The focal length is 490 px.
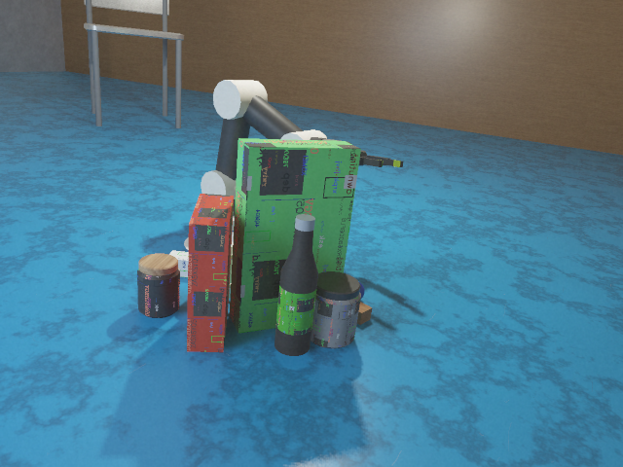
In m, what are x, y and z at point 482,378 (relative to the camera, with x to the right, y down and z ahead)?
(0.278, 0.237, 0.801)

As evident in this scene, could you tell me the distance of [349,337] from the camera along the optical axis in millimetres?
837

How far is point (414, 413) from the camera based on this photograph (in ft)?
2.31

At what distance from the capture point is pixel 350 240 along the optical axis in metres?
1.32

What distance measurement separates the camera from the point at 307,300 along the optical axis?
0.77 meters

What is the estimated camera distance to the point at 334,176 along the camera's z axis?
81.0 cm

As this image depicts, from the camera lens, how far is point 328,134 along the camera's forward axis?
9.396 ft

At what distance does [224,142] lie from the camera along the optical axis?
3.985 feet

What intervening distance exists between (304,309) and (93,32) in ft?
6.70

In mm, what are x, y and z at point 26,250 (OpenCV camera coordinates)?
(-615, 37, 1062)

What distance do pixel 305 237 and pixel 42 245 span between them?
2.241ft

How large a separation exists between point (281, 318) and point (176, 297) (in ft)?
0.69

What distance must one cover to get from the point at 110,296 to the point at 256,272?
307 mm

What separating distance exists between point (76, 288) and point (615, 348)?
1032 millimetres

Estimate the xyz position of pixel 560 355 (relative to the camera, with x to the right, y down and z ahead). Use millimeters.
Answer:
(451, 222, 891)

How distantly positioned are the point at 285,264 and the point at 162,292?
235 millimetres

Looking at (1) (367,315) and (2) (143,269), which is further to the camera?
(1) (367,315)

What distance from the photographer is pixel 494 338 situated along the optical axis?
924mm

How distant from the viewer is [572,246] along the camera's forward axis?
4.794 feet

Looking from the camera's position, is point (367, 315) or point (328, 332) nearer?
point (328, 332)

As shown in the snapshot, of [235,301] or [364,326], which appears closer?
[235,301]
